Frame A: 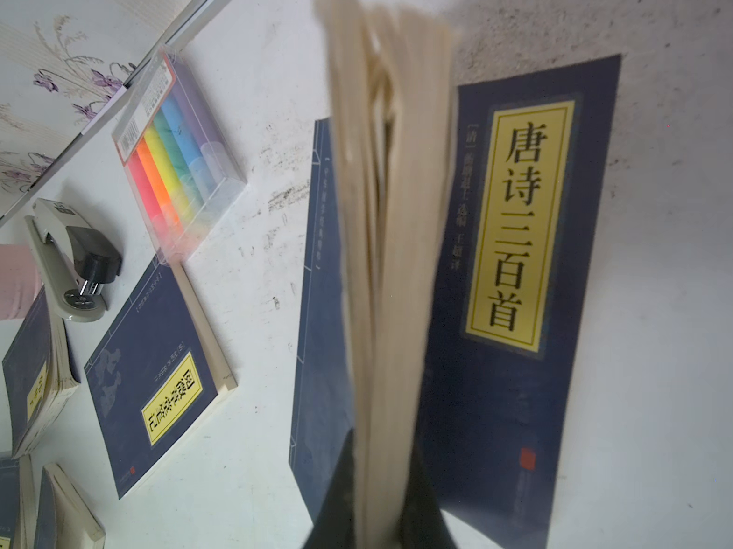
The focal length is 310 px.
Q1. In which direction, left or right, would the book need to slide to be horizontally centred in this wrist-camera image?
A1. right

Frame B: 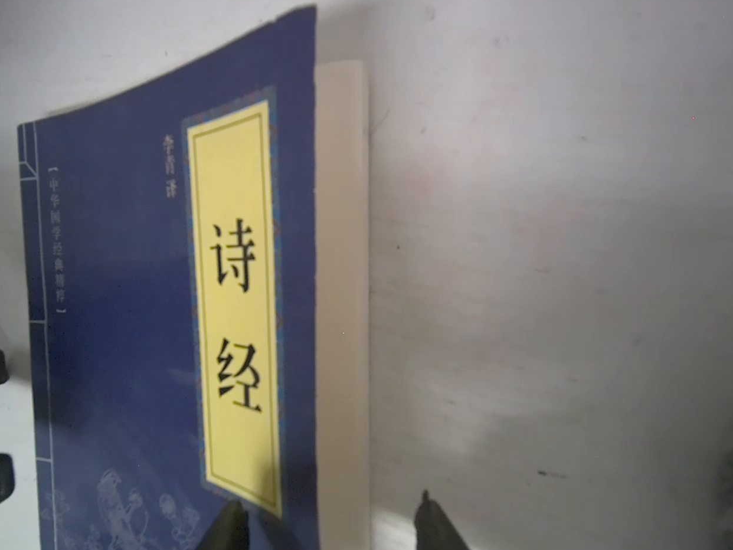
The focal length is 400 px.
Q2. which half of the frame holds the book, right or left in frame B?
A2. left

